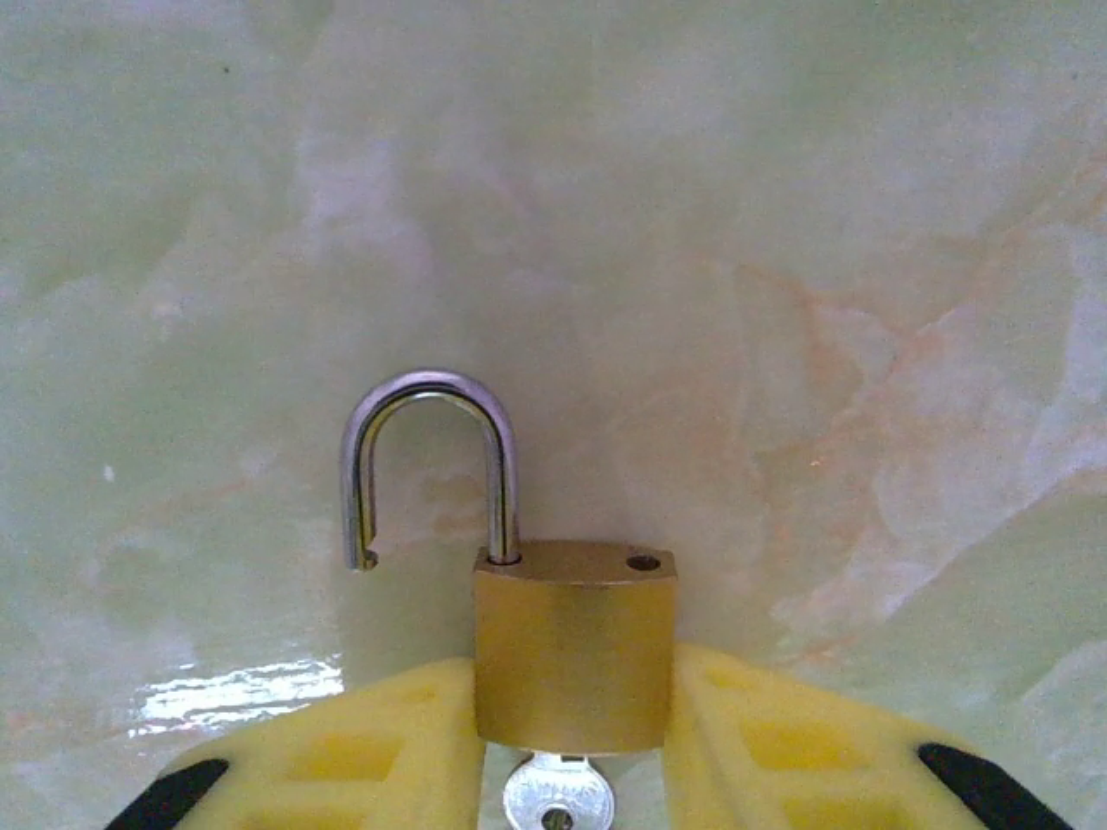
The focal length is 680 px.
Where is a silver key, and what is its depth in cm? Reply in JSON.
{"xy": [556, 791], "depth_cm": 9.4}
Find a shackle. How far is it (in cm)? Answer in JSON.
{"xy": [421, 384], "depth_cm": 8.0}
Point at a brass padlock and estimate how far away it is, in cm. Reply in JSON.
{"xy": [575, 614], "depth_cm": 7.8}
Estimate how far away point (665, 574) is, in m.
0.081
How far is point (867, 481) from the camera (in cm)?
8.9
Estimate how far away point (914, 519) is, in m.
0.090
